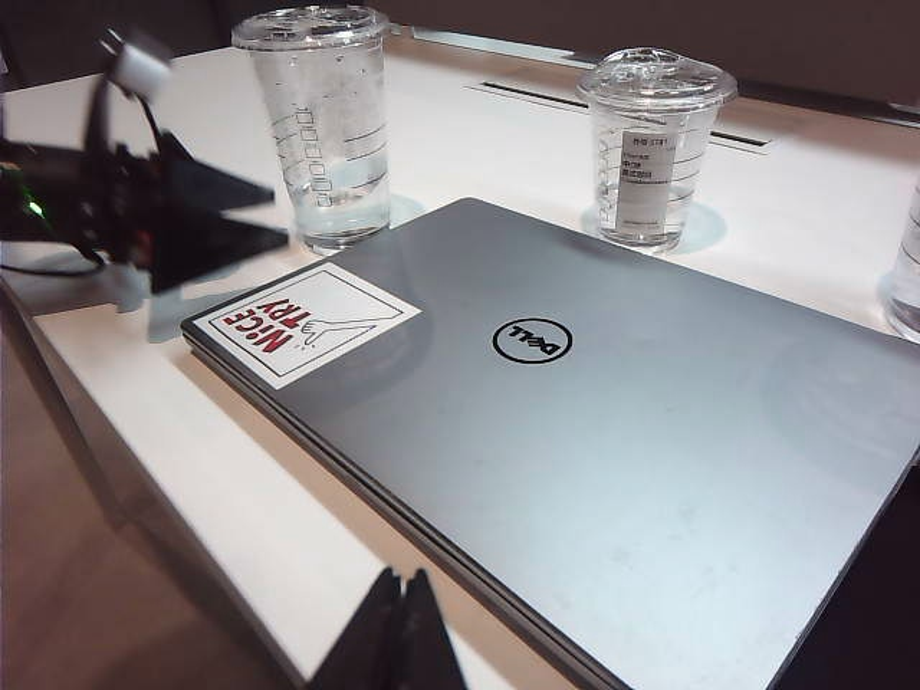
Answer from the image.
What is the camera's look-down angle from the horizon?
36 degrees

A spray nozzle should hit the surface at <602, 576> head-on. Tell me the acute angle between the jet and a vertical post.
1 degree

